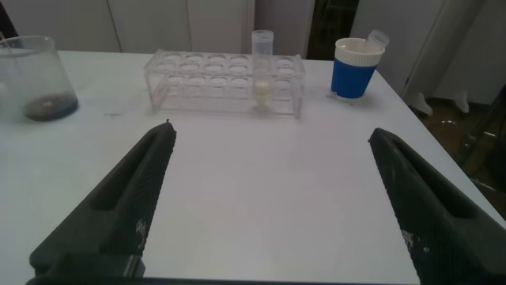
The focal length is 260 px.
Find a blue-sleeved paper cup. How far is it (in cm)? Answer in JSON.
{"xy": [356, 62], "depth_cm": 40.4}
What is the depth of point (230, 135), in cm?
37.3
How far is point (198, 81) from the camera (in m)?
0.39
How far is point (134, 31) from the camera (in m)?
1.33
